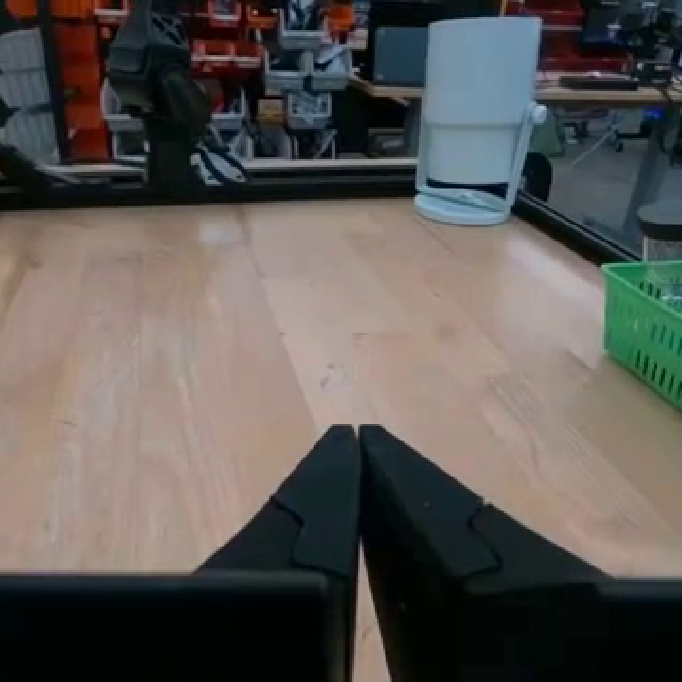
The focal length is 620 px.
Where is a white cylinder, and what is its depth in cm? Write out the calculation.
Pixel: (484, 50)
Edges: (425, 94), (527, 102)
Span in pixels = sqrt((527 - 425)**2 + (102 - 94)**2) = 102 px
Actual span ~ 9.6 cm
Depth = focal length * actual span / span in pixels = 620 * 9.6 / 102 = 58.4 cm
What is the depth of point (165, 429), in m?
0.328
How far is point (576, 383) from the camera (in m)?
0.378
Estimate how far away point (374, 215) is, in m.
0.659
